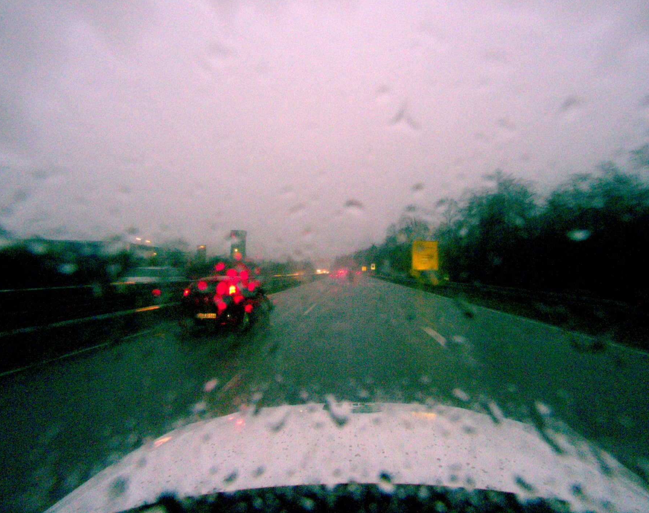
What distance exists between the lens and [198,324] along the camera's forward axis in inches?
293

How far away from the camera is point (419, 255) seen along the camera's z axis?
4172cm

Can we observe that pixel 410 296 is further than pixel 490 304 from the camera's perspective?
Yes

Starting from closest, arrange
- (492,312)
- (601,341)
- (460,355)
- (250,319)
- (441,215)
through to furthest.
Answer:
1. (460,355)
2. (601,341)
3. (250,319)
4. (492,312)
5. (441,215)

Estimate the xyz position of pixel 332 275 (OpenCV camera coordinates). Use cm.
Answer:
(191, 410, 7472)

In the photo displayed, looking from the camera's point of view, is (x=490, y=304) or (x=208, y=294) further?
(x=490, y=304)

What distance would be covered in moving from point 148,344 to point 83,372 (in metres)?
1.61

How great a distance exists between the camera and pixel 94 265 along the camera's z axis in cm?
3039

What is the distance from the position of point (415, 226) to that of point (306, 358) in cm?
3764

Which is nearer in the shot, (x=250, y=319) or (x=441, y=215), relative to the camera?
(x=250, y=319)

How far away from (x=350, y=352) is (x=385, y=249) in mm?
36588

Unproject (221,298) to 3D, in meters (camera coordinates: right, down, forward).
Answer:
(-2.18, 0.88, 7.67)

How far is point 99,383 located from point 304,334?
436cm

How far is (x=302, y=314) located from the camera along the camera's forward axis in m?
13.0

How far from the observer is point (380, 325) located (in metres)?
9.61

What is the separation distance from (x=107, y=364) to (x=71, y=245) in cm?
5587

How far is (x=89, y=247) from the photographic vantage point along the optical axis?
55.4 meters

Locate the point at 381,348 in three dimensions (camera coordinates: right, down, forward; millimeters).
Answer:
(1151, 1801, 6943)

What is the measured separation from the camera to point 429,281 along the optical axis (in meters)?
41.4

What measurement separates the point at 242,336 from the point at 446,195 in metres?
37.2

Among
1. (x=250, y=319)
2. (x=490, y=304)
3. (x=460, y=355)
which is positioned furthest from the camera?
(x=490, y=304)

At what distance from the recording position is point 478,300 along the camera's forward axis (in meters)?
17.5

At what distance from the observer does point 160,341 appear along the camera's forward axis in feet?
24.1
